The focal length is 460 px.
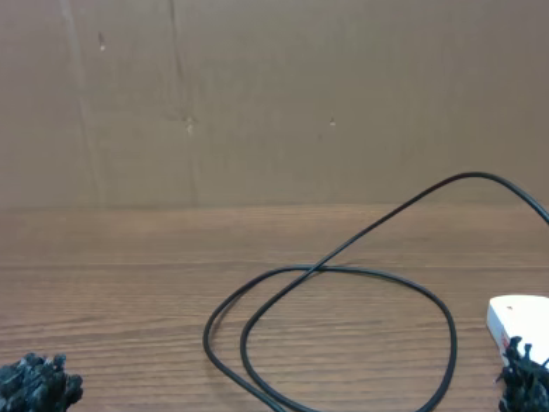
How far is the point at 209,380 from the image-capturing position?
1.143 feet

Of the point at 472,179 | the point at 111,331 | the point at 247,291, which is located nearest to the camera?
the point at 111,331

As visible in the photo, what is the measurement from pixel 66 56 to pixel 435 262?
0.52 metres

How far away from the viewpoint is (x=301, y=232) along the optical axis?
562mm

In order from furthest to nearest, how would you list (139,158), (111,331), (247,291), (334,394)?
(139,158)
(247,291)
(111,331)
(334,394)

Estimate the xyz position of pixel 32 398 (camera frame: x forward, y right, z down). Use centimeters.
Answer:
(8.3, -4.4, 3.5)

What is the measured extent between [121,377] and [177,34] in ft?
1.35

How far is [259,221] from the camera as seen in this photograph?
1.967ft

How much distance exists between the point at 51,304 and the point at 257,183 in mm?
301

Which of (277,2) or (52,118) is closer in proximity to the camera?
(277,2)

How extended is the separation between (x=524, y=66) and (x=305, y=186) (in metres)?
0.31

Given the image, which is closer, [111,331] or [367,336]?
[367,336]

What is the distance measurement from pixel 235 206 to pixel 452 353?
1.245 feet

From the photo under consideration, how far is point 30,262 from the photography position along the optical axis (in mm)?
540

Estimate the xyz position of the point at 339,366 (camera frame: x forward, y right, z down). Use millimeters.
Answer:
(351, 50, 125)

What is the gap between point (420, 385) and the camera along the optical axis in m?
0.33

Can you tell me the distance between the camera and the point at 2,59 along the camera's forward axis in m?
0.61

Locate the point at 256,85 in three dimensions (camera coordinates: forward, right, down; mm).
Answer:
(589, -23, -155)

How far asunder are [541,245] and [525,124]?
0.550ft

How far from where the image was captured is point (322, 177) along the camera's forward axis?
2.060 ft

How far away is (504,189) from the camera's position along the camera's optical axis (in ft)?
1.98

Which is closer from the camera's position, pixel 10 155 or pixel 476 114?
pixel 476 114

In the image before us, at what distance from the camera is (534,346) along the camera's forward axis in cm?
28.6
